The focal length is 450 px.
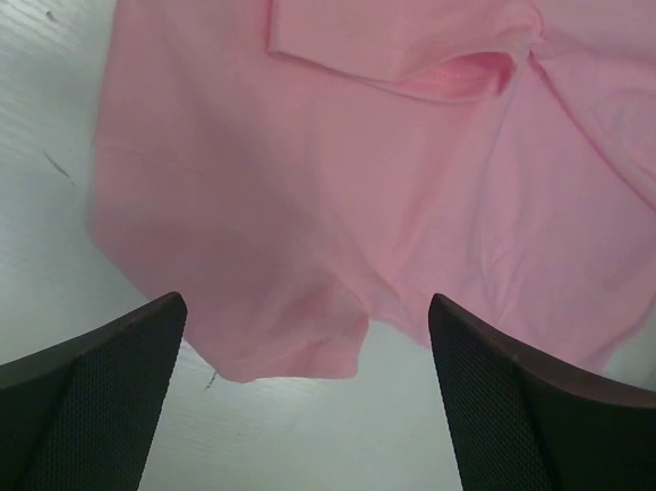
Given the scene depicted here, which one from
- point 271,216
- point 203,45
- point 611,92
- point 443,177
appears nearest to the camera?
point 203,45

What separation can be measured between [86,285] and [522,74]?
10.95 inches

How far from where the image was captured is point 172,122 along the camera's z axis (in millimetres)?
202

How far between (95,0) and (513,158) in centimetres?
25.9

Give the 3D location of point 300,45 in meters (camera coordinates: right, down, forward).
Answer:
(-0.013, -0.096, 0.213)

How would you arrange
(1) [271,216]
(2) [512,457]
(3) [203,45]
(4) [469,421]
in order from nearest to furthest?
(2) [512,457] → (4) [469,421] → (3) [203,45] → (1) [271,216]

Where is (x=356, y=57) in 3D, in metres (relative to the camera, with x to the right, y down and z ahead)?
(0.014, -0.097, 0.228)

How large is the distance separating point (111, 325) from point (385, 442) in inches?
12.23

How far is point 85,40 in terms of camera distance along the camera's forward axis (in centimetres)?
17.8

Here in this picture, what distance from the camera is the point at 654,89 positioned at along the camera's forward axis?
0.36m

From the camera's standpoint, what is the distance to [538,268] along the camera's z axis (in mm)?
372

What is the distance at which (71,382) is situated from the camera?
82 millimetres

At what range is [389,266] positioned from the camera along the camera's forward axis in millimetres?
292

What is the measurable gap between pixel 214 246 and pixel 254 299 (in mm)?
41

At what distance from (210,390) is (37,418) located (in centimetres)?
20.5

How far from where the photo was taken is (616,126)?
34.8cm

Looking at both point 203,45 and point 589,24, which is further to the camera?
point 589,24

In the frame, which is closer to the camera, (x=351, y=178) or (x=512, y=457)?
(x=512, y=457)

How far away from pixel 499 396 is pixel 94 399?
8.3cm

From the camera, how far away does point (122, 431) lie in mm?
103

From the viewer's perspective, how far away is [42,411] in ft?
0.24

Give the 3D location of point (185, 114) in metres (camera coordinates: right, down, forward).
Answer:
(-0.066, -0.060, 0.203)

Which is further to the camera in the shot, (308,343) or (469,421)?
(308,343)
